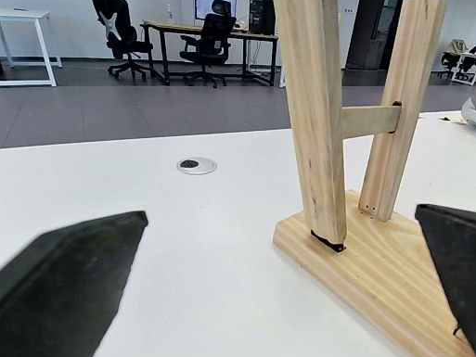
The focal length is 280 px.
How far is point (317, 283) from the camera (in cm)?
26.1
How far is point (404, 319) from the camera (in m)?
0.213
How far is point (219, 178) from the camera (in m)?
0.405
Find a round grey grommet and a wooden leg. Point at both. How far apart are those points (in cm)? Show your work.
Round grey grommet: at (190, 166), depth ≈ 42.2 cm
Wooden leg: at (305, 0), depth ≈ 15.7 cm
Gap across the image ≈ 14.9 cm
Depth gap = 42.2 - 15.7 = 26.5 cm
Distance = sqrt(gap across the image^2 + depth gap^2) = sqrt(14.9^2 + 26.5^2) = 30.4 cm
